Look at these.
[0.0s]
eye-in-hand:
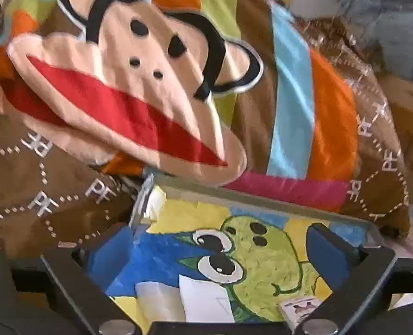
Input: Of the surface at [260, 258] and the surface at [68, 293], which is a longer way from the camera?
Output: surface at [260, 258]
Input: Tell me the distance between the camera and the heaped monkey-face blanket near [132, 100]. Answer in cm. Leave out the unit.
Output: 43.1
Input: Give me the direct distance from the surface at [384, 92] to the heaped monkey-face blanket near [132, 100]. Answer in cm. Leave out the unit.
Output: 76.3
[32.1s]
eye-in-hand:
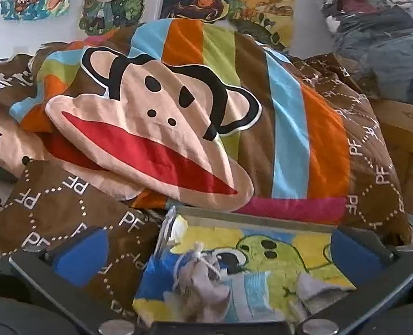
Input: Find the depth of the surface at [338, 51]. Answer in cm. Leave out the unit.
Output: 110.5
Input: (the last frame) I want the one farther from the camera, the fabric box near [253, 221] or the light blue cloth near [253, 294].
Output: fabric box
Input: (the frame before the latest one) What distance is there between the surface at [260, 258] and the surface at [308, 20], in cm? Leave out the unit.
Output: 69.6
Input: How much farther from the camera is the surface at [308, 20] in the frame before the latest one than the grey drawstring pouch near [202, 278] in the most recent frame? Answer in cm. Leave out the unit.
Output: 52.1
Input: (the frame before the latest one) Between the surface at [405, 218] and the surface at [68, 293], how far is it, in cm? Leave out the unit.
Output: 55.1
